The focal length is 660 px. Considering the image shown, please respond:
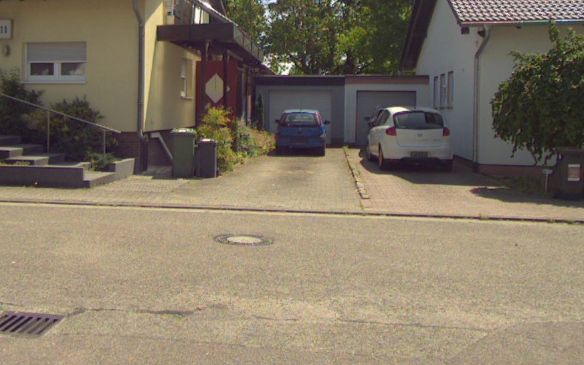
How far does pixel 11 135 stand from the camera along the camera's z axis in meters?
13.9

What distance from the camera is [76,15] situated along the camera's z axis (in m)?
15.0

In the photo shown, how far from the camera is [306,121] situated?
2170 cm

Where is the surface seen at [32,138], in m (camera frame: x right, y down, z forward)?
(-5.89, -0.93, 14.23)

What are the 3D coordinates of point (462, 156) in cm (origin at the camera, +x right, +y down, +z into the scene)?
(456, -75, 1928)

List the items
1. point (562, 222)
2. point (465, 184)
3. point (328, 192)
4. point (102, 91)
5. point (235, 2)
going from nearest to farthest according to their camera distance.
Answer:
point (562, 222) → point (328, 192) → point (465, 184) → point (102, 91) → point (235, 2)

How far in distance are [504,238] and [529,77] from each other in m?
5.98

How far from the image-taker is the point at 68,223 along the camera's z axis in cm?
813

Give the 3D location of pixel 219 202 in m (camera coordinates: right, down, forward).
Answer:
(-1.19, 0.31, 10.70)

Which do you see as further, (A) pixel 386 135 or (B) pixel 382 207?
(A) pixel 386 135

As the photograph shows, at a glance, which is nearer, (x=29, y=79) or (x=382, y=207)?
(x=382, y=207)

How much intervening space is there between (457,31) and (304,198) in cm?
1060

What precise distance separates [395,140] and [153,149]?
614cm

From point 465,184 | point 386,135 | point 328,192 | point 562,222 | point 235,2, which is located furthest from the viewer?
point 235,2

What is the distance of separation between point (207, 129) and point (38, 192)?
5568 millimetres

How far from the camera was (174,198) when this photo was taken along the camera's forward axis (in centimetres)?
1074

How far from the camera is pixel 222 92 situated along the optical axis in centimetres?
1993

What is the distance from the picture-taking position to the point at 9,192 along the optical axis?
10510 millimetres

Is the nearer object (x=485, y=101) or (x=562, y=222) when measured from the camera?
(x=562, y=222)

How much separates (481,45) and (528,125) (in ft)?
13.0

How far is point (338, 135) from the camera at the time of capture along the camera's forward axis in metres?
26.7

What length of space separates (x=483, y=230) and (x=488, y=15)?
861cm

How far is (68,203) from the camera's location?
9.84 metres
